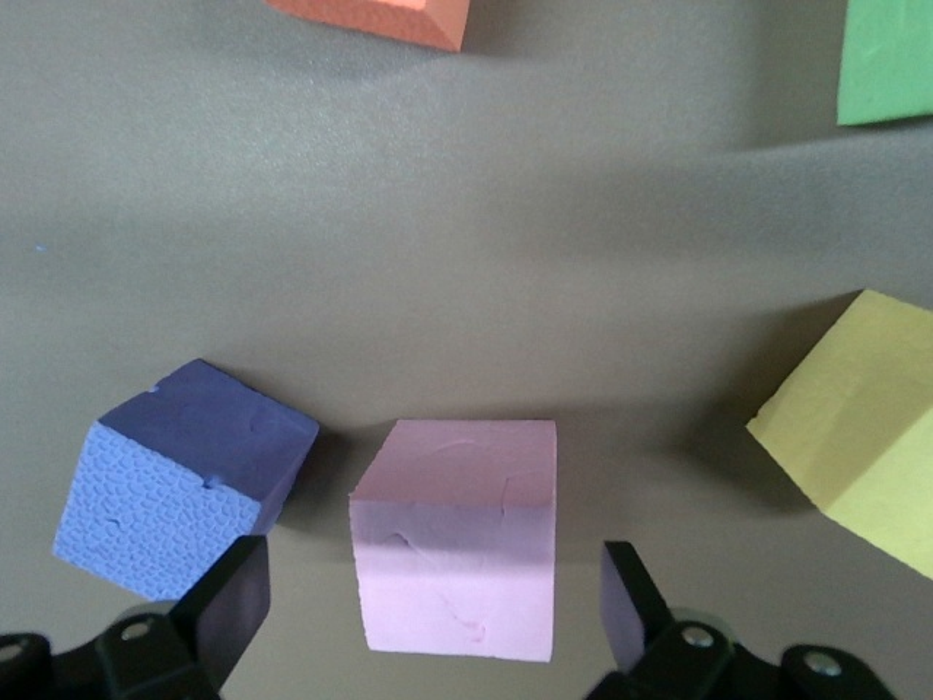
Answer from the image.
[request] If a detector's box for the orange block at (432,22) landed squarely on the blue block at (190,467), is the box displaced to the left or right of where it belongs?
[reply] left
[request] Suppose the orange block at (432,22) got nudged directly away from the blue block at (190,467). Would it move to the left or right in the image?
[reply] right
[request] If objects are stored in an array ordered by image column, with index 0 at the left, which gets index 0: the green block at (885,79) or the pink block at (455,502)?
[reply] the pink block
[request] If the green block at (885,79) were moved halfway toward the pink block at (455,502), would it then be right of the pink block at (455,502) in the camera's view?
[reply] yes
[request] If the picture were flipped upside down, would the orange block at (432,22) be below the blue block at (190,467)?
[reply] yes
